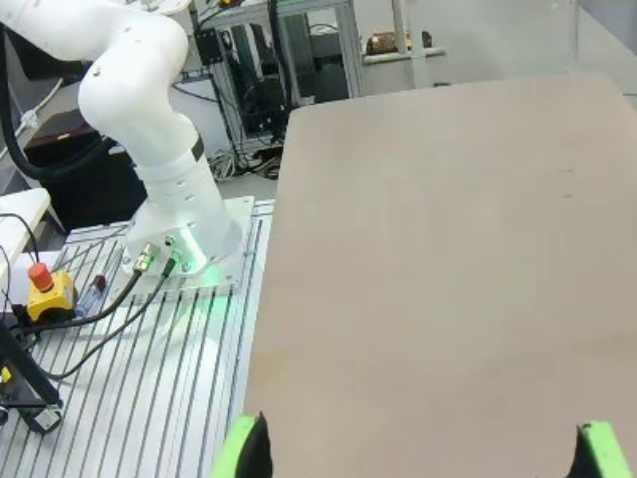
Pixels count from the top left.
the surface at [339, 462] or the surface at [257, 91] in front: surface at [339, 462]
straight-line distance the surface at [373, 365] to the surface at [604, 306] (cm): 25.7
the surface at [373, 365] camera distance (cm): 57.0
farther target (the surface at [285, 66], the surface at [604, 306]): surface at [285, 66]
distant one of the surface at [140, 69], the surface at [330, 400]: surface at [140, 69]
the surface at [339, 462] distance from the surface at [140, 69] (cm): 55.1
